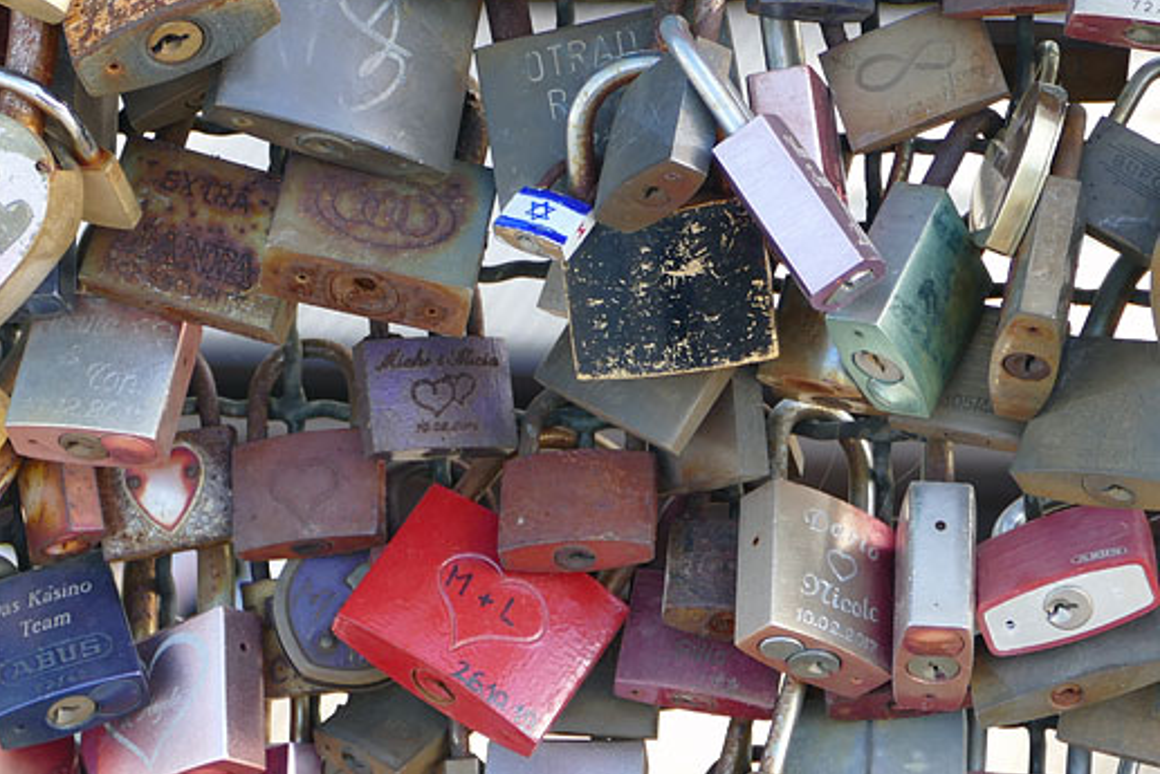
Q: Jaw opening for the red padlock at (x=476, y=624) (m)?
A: 0.052 m
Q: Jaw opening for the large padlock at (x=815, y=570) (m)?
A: 0.033 m
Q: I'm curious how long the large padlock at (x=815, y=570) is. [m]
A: 0.062 m
